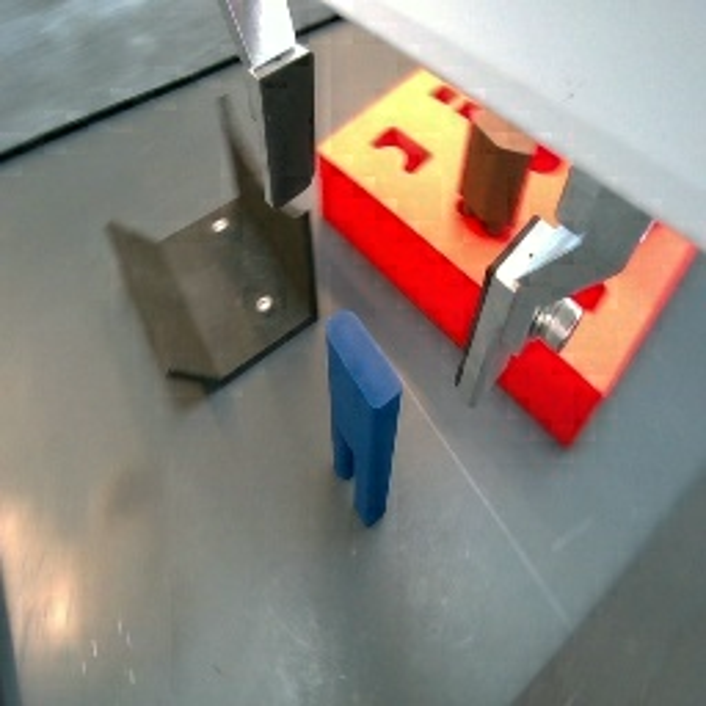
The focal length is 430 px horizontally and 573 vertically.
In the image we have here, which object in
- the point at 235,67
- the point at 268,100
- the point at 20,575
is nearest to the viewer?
the point at 268,100

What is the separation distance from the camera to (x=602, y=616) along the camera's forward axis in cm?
21.3

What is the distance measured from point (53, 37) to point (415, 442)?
44.4 cm

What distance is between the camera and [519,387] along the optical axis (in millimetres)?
273

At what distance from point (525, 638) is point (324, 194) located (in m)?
0.264

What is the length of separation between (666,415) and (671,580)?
9.8 centimetres

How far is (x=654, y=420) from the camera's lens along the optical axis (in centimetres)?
27.4

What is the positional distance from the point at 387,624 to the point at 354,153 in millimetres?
238

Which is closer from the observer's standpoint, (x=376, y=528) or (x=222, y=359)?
(x=376, y=528)

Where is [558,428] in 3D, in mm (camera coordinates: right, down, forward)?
(131, 34, 263)

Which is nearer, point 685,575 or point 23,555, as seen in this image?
point 685,575

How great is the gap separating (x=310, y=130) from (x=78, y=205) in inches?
13.22

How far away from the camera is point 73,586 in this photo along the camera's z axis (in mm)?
235

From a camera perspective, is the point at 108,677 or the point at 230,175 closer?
the point at 108,677

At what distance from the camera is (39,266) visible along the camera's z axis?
1.127ft

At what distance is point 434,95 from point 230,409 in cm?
25.3

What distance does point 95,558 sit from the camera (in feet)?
0.791

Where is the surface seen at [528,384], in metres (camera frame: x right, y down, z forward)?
(0.113, 0.013, 0.266)

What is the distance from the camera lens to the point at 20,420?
281 millimetres

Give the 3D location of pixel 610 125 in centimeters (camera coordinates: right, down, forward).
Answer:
(3.9, -2.5, 6.3)

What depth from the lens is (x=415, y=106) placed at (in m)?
0.344

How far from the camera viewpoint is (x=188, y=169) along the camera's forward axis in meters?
0.394

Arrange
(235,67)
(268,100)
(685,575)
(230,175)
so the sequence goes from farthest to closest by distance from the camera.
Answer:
1. (235,67)
2. (230,175)
3. (685,575)
4. (268,100)
